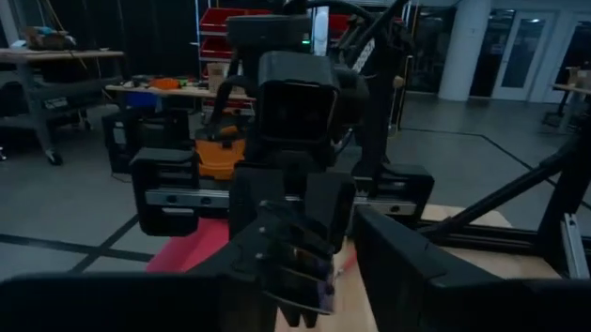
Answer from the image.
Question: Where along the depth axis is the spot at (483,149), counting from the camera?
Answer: It's roughly 369 centimeters from the lens.

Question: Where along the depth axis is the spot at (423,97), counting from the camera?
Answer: It's roughly 576 centimeters from the lens.

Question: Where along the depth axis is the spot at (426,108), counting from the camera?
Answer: It's roughly 528 centimeters from the lens.

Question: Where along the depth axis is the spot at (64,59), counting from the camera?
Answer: It's roughly 315 centimeters from the lens.

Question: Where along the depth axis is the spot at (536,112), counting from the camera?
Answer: It's roughly 535 centimeters from the lens.

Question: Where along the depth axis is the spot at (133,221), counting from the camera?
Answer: It's roughly 211 centimeters from the lens.

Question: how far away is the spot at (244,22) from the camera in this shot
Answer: Maybe 22 centimeters.

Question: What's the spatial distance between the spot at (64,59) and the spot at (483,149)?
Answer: approx 482 centimeters

